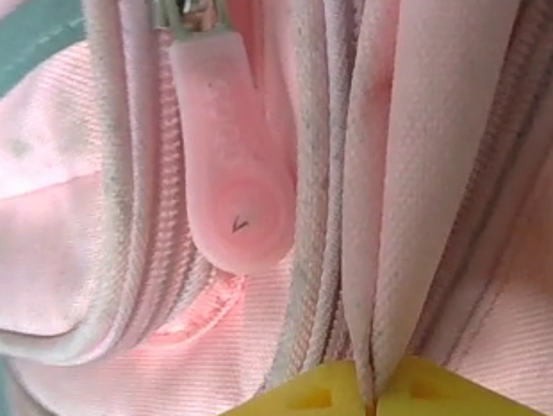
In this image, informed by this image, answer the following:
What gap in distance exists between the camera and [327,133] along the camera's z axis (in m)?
0.088

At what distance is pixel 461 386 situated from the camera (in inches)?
3.25

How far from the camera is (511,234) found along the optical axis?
0.090 metres

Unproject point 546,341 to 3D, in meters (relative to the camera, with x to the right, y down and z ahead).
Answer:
(0.036, 0.018, 0.092)

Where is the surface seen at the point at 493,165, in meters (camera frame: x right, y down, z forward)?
(0.027, -0.005, 0.086)

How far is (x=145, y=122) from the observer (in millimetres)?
106

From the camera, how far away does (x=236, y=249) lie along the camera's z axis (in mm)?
103

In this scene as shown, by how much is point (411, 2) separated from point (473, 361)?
0.165 feet

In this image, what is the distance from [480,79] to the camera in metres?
0.073

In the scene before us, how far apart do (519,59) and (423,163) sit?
20mm

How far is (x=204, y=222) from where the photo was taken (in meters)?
0.102

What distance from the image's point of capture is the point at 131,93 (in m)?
0.105

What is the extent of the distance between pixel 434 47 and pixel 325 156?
2.3cm

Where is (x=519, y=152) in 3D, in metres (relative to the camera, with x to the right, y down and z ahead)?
(0.031, -0.007, 0.086)

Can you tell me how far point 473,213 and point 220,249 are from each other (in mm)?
37

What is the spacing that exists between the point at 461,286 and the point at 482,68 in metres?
0.032

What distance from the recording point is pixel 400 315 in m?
0.080
